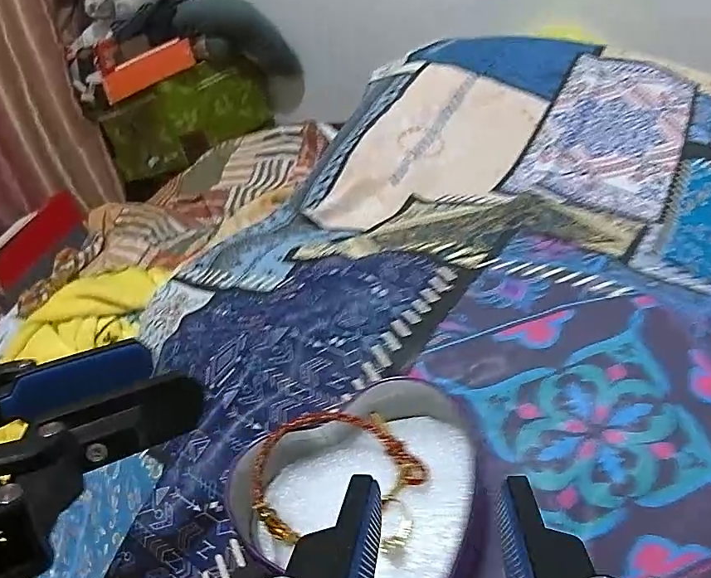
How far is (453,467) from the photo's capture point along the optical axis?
18.0 cm

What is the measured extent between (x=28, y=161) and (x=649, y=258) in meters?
1.877

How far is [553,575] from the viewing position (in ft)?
0.241

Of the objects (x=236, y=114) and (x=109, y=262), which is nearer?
(x=109, y=262)

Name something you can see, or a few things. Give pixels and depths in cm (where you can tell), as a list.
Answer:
- heart-shaped box [449,483]: 17.6 cm
- red-and-gold bracelet [316,449]
- patchwork bedspread [656,400]: 19.1 cm

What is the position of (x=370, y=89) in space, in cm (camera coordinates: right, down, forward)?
(1.3, -27.1, 65.9)

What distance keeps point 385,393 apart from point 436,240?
0.479 ft

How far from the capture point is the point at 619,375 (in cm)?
20.7

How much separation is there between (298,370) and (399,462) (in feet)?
0.315

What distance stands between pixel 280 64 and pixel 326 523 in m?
1.688

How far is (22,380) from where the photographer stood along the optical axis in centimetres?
14.2

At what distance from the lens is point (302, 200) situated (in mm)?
558

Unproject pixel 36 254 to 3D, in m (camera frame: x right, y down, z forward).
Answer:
(-0.757, -0.110, 1.042)

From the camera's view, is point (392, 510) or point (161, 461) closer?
point (392, 510)

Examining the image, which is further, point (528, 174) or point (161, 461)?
point (528, 174)

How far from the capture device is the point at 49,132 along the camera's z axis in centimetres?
153.5

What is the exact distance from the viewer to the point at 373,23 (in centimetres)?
144.3

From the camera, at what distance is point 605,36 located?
1.124m
